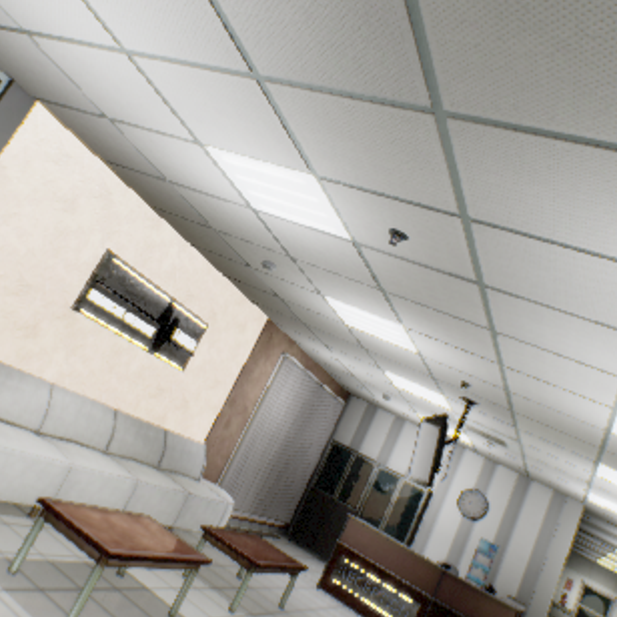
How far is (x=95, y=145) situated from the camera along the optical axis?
231 inches

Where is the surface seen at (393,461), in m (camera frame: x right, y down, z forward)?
(1.75, 3.15, 14.36)

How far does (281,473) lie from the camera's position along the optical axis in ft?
42.4

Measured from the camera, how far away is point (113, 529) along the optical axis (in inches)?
201

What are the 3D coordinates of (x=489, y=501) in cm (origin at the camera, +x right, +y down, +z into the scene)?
(351, 370, 1355)

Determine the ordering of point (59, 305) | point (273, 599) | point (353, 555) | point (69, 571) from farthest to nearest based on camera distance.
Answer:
point (353, 555) → point (273, 599) → point (59, 305) → point (69, 571)

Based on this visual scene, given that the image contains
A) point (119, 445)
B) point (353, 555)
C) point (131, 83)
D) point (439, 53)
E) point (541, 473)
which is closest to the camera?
point (439, 53)

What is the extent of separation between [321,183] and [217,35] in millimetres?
1419

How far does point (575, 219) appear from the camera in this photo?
316 cm

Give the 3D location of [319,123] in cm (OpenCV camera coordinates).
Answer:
(5, -102, 340)

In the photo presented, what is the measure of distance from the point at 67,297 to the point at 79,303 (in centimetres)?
16

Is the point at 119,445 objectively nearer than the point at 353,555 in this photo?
Yes

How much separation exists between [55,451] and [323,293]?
10.3 ft

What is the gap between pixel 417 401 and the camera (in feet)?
36.6

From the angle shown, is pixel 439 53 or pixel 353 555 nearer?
pixel 439 53

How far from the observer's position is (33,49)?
169 inches

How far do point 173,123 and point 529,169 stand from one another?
8.38 ft

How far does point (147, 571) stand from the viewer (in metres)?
6.63

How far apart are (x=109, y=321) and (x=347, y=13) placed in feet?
18.3

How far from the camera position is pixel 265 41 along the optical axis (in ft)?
9.42

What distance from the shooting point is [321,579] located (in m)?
10.7

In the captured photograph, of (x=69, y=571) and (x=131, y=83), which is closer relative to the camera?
(x=131, y=83)

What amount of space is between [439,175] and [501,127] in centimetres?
65
